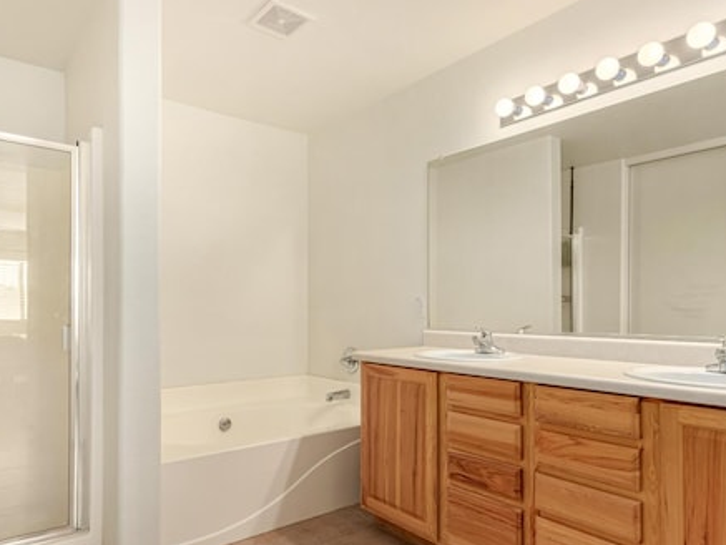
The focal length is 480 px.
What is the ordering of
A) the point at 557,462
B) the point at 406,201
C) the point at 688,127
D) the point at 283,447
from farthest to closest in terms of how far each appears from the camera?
the point at 406,201 > the point at 283,447 > the point at 688,127 > the point at 557,462

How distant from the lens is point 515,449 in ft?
5.58

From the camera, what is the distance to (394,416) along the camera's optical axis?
2161 millimetres

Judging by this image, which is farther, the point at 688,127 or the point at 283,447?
the point at 283,447

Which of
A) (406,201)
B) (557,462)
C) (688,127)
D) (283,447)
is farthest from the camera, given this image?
(406,201)

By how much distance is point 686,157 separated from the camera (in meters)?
1.91

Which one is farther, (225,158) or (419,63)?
(225,158)

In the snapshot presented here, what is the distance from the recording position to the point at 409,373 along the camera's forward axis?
6.89ft

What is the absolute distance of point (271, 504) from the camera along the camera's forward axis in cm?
225

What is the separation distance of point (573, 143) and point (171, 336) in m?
2.44

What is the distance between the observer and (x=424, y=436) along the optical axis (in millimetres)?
2017

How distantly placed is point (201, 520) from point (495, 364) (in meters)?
1.42

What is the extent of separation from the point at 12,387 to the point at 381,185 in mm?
2252

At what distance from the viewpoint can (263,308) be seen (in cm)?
342

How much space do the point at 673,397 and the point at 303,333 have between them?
263 cm

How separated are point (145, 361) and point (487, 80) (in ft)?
6.87

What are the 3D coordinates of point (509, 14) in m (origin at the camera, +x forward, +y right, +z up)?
(2.28, 0.64, 1.14)

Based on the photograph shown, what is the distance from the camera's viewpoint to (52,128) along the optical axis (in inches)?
101

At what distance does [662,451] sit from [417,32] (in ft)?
6.56

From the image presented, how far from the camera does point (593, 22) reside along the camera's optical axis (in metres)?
2.17

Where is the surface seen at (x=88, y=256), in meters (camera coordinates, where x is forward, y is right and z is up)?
(1.96, -1.16, 0.06)

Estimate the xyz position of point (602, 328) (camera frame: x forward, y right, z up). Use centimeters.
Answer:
(207, 98, -24)

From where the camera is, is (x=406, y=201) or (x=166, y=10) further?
(x=406, y=201)
